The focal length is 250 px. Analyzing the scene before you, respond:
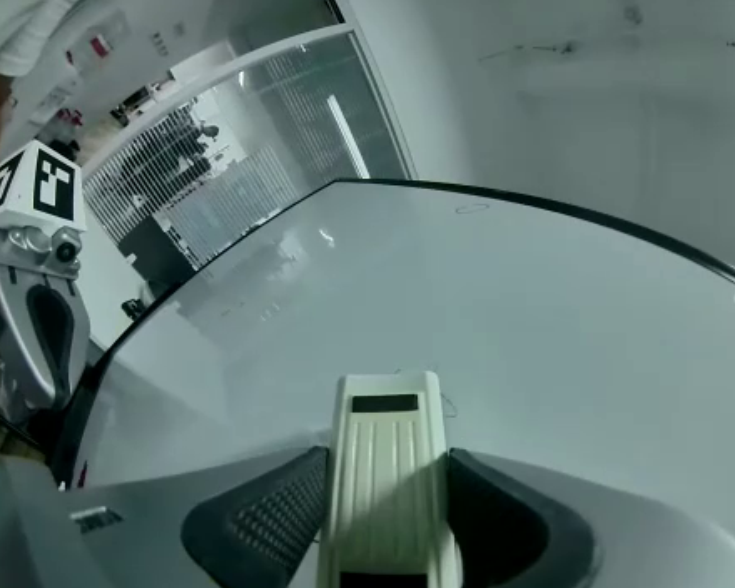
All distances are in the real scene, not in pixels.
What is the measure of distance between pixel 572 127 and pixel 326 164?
180.4 cm

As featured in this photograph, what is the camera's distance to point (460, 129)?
1605 mm

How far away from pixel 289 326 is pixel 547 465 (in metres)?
0.25

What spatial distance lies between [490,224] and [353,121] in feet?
4.75

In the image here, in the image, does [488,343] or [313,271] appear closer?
[488,343]

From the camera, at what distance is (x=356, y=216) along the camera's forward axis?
17.62 inches

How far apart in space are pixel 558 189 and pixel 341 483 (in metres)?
2.75

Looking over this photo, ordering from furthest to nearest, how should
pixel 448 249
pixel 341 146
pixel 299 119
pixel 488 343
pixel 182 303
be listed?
1. pixel 341 146
2. pixel 299 119
3. pixel 182 303
4. pixel 448 249
5. pixel 488 343

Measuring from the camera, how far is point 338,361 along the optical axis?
0.20 m

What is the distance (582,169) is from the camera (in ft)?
5.08

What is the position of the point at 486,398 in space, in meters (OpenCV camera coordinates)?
(0.068, 0.059, 0.126)

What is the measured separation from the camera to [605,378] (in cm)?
10.0

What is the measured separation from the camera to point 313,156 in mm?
1350

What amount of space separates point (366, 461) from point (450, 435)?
5.7cm

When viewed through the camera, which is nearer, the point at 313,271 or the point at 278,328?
the point at 278,328

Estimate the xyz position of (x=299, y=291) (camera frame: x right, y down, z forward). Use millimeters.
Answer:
(-85, -4, 317)

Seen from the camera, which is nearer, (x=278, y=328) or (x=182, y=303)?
(x=278, y=328)

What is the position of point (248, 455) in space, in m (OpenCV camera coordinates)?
(-0.095, 0.119, 0.162)

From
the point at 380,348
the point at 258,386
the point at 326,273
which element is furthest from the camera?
the point at 326,273

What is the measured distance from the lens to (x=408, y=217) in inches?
14.14

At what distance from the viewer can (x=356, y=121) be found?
136.2 cm

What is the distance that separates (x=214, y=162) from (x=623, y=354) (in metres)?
1.57

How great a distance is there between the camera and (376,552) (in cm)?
6.3
